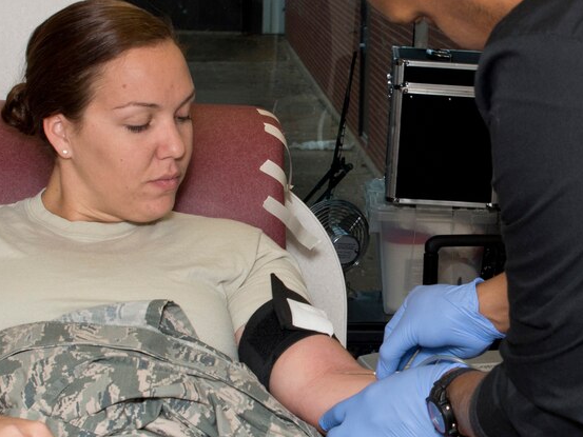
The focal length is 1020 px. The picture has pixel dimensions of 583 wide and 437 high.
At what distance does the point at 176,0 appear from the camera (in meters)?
4.10

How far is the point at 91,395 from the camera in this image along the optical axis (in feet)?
4.65

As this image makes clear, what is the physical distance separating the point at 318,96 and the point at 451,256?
5.66 ft

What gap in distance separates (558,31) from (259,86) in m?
3.58

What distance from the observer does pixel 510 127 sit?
943mm

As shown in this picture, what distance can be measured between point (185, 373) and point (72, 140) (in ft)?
1.79

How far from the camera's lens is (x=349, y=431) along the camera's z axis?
1.56 meters

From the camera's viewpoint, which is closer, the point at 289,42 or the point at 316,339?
the point at 316,339

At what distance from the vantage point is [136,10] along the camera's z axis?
6.00ft

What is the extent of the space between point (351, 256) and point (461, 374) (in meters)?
1.72

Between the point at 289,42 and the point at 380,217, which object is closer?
the point at 380,217

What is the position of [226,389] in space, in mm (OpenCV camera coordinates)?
(-97, 254, 1524)

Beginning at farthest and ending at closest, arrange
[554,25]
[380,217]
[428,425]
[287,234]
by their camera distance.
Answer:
1. [380,217]
2. [287,234]
3. [428,425]
4. [554,25]

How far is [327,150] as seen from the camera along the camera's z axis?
4466mm

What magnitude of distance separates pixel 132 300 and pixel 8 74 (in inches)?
30.7

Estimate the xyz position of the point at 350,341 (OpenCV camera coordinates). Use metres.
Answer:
(0.17, 0.35, 2.94)

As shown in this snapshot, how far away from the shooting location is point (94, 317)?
1.62 m

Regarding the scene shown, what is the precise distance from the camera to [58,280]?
170cm

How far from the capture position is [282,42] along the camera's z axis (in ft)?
14.3

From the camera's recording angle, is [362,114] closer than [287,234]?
No

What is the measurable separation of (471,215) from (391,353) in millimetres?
1302

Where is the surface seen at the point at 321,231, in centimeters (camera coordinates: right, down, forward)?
(6, 3, 216)

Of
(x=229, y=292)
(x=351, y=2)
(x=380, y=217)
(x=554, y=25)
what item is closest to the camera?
(x=554, y=25)
